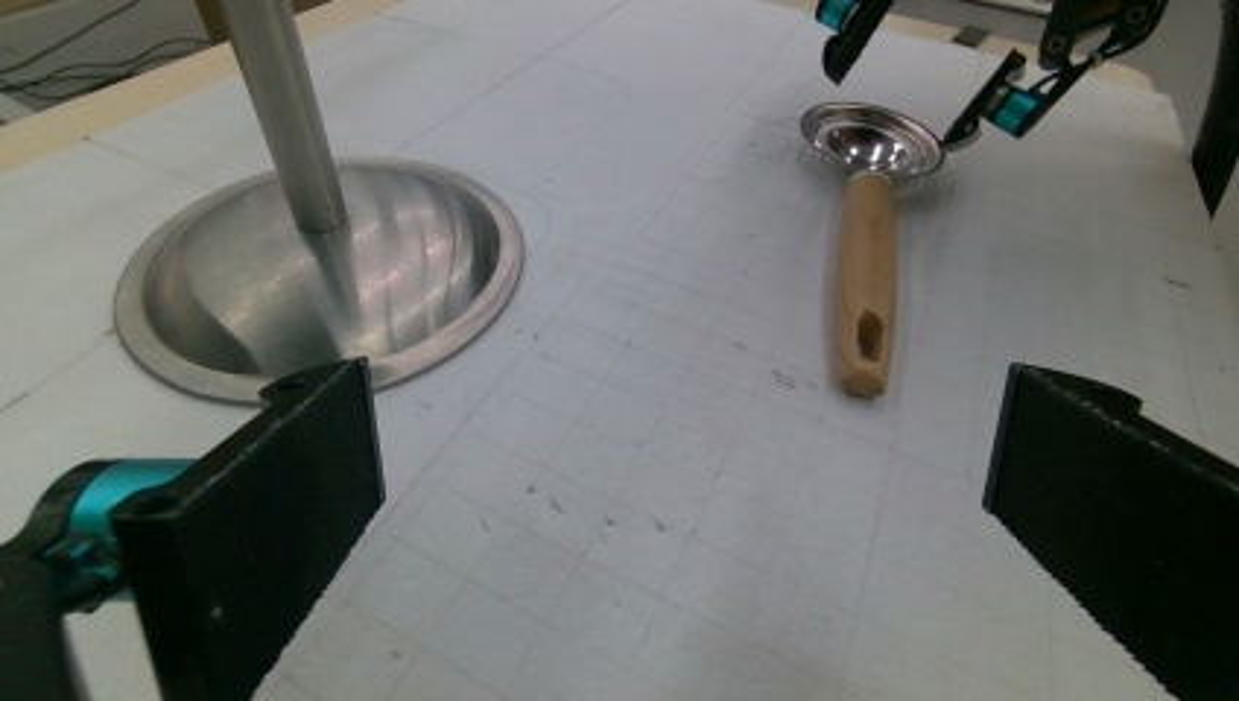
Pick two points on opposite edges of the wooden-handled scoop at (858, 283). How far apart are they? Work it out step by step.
Actual span ≈ 2.2 cm
Endpoints: (835, 283), (894, 285)
Span in the image = sqrt((894 - 835)^2 + (285 - 283)^2) = 59 px
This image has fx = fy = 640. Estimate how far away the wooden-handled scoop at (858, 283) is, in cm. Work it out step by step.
Depth = focal length * actual span / span in the image = 640 * 2.2 / 59 = 23.9 cm
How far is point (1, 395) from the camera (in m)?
0.20
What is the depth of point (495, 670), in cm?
15.1
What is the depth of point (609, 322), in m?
0.24
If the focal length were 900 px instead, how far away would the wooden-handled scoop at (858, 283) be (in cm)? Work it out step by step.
Depth = focal length * actual span / span in the image = 900 * 2.2 / 59 = 33.6 cm
